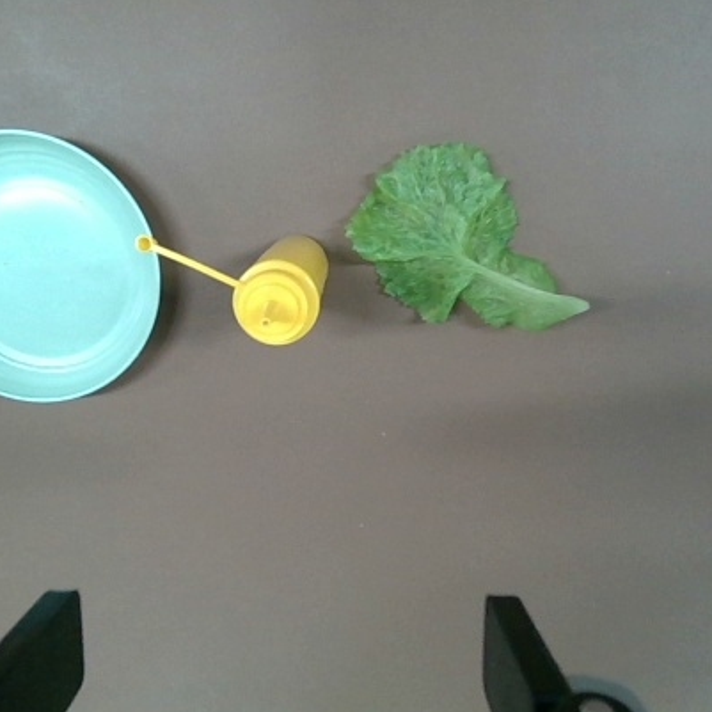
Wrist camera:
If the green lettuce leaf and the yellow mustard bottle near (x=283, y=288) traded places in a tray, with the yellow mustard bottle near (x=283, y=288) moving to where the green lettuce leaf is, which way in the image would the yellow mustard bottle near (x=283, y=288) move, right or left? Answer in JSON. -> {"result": "right"}
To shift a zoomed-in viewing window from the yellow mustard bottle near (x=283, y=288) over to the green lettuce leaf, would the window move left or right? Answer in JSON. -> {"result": "right"}
